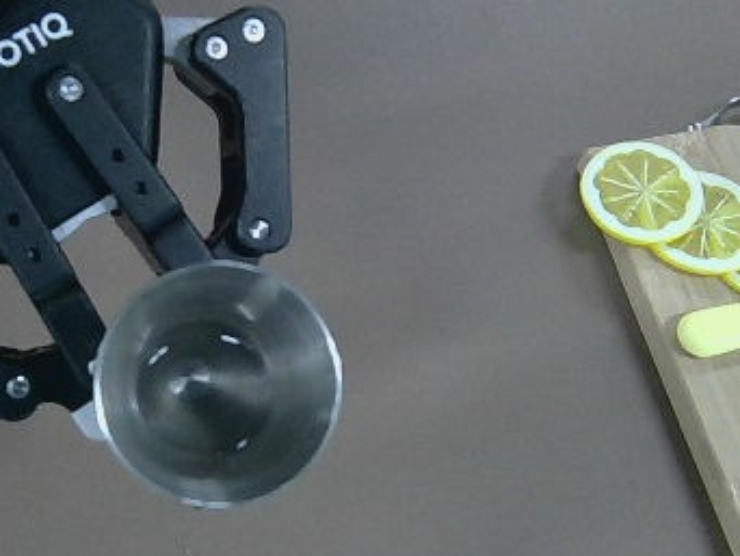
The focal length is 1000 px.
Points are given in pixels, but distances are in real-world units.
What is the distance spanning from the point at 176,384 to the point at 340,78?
0.356 metres

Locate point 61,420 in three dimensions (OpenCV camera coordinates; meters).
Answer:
(-0.140, 0.065, 0.442)

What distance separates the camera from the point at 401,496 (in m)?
0.449

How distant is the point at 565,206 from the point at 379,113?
0.355 ft

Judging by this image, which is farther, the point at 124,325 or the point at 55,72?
the point at 55,72

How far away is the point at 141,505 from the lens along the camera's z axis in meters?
0.430

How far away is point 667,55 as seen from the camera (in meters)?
0.580

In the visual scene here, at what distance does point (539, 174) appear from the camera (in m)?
0.535

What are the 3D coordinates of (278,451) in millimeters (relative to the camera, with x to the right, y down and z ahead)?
(-19, 37, 210)

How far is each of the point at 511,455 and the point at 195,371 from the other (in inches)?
10.76

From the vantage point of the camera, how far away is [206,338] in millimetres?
218

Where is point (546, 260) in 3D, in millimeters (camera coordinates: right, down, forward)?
(87, -8, 513)

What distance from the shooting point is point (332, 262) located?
0.496 metres

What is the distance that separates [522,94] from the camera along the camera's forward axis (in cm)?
55.7

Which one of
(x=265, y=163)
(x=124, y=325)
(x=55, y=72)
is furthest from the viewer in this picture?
(x=265, y=163)

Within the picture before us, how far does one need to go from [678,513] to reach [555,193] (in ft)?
0.556

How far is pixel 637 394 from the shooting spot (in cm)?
48.7

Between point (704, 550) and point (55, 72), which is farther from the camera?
point (704, 550)

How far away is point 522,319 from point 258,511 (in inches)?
6.28

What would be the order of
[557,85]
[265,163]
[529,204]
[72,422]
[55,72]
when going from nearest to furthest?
[55,72] → [265,163] → [72,422] → [529,204] → [557,85]

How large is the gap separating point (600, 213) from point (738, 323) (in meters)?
0.081

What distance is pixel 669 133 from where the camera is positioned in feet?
1.825
